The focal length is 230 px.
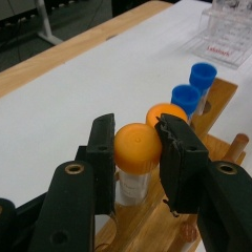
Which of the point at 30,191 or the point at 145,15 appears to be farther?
the point at 145,15

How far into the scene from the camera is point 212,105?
7.18 inches

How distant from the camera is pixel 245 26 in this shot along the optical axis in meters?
0.34

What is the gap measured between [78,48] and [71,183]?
0.44m

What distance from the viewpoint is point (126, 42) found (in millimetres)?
435

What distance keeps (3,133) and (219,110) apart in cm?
24.4

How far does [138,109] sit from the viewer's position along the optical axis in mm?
305

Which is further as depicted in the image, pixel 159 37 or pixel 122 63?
pixel 159 37

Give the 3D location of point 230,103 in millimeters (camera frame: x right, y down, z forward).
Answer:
(140, -30, 313)

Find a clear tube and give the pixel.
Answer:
(136, 148)

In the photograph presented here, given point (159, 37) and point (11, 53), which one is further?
point (11, 53)

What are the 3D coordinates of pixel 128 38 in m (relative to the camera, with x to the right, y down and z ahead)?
(0.005, -0.171, 0.446)

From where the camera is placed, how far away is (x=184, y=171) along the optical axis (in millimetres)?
73

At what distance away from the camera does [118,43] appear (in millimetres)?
431

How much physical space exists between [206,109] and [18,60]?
5.389 feet

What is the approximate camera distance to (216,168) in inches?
2.70

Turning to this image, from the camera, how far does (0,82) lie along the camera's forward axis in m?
0.38

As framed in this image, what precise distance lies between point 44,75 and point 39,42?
61.51 inches
